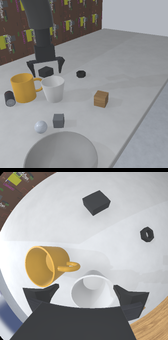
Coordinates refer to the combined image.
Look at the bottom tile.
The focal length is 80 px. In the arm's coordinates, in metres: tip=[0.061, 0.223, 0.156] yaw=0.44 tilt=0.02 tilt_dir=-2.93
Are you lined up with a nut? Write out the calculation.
Nut: at (149, 233)
Where the gripper would land: (88, 272)
Offset right in the image ≈ 0.181 m
Offset up in the image ≈ 0.109 m
Image right, in the arm's axes = (cos(yaw), sin(yaw)) = (cos(0.44), sin(0.44)) = (0.905, 0.426)
Image up, in the arm's axes = (-sin(yaw), cos(yaw)) = (-0.426, 0.905)
Move = offset right * image right + offset up * image up = 0.181 * (0.905, 0.426) + 0.109 * (-0.426, 0.905) = (0.117, 0.176) m
Target = tip + move = (0.061, 0.223) + (0.117, 0.176) = (0.178, 0.399) m
Distance to move = sqrt(0.117^2 + 0.176^2) = 0.211 m
Lined up (within 0.02 m)? 0.211 >= 0.02, so no
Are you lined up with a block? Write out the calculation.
Block: at (96, 202)
Where the gripper would land: (88, 272)
Offset right in the image ≈ 0.019 m
Offset up in the image ≈ 0.171 m
Image right, in the arm's axes = (cos(yaw), sin(yaw)) = (cos(0.44), sin(0.44)) = (0.905, 0.426)
Image up, in the arm's axes = (-sin(yaw), cos(yaw)) = (-0.426, 0.905)
Move = offset right * image right + offset up * image up = 0.019 * (0.905, 0.426) + 0.171 * (-0.426, 0.905) = (-0.056, 0.163) m
Target = tip + move = (0.061, 0.223) + (-0.056, 0.163) = (0.005, 0.386) m
Distance to move = sqrt((-0.056)^2 + 0.163^2) = 0.172 m
Lined up (within 0.02 m)? 0.172 >= 0.02, so no
